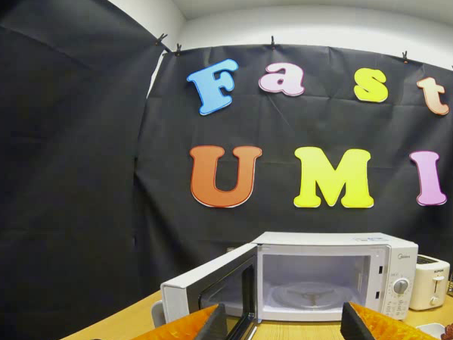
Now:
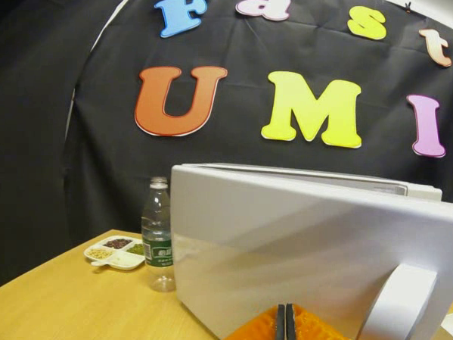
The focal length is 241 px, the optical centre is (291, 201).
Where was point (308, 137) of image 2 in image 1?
[331, 203]
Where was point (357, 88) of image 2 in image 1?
[367, 155]
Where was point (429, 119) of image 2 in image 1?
[431, 171]
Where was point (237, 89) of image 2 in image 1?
[271, 166]
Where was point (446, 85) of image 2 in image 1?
[445, 133]
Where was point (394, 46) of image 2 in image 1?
[396, 105]
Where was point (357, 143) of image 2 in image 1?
[370, 203]
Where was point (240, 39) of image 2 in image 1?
[267, 117]
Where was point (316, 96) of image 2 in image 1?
[334, 167]
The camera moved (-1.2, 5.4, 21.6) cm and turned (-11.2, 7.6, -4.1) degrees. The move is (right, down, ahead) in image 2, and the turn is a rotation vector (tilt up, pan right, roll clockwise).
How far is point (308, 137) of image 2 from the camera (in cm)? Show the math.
Match in image 1: (331, 203)
Lens distortion: too large to triangulate
Depth by eye ≈ 76.9 cm
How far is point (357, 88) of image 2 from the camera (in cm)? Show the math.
Match in image 1: (367, 155)
Lens distortion: too large to triangulate
Depth by eye ≈ 77.2 cm
